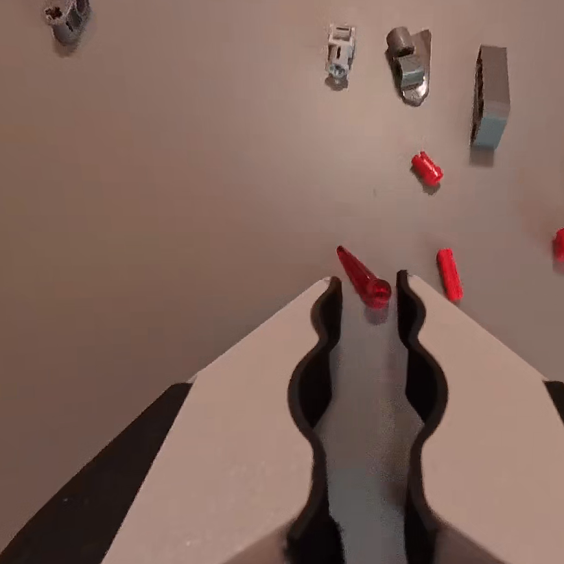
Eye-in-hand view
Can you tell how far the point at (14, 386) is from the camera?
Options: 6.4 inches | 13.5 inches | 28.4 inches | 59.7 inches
6.4 inches
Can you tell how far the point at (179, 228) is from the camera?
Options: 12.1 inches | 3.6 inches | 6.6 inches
6.6 inches
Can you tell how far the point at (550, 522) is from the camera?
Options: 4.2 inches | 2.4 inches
2.4 inches
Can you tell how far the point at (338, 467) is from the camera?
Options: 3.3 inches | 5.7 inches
5.7 inches
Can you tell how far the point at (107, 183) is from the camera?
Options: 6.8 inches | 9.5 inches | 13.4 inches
6.8 inches
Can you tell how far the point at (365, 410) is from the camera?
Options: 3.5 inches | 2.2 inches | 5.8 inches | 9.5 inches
5.8 inches
